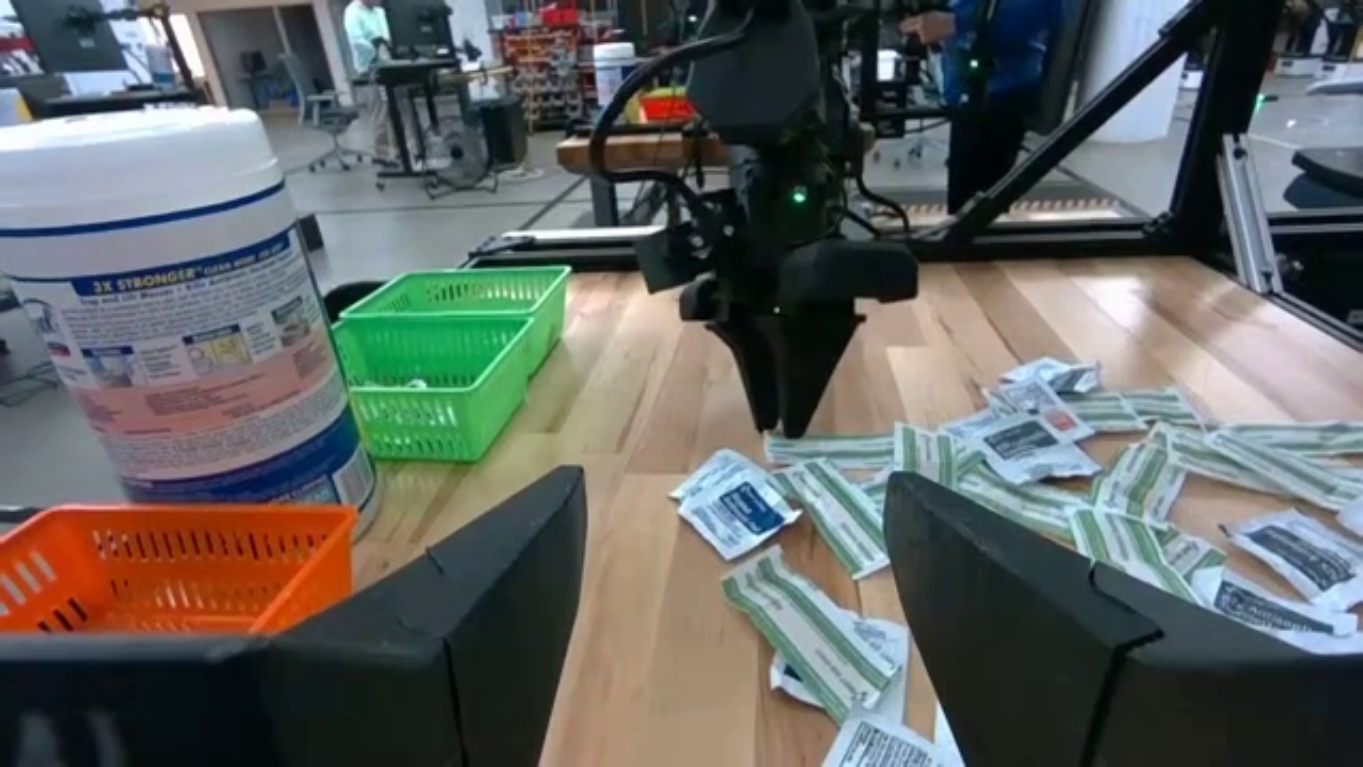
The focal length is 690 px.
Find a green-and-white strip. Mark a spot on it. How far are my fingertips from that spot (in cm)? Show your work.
Where the fingertips would meet: pixel (750, 511), depth ≈ 11.0 cm
Green-and-white strip: pixel (793, 610), depth ≈ 30.3 cm
Ahead = object depth - fingertip depth = 30.3 - 11.0 = 19.3 cm
Right of the fingertips ≈ 3.7 cm
Down from the fingertips ≈ 7.7 cm
Distance = √(ahead² + right² + down²) = √(19.3² + 3.7² + 7.7²) = 21.1 cm
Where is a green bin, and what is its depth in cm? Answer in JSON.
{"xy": [437, 365], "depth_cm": 52.5}
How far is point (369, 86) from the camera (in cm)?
456.8
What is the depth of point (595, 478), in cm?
41.0
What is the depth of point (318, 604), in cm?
27.1
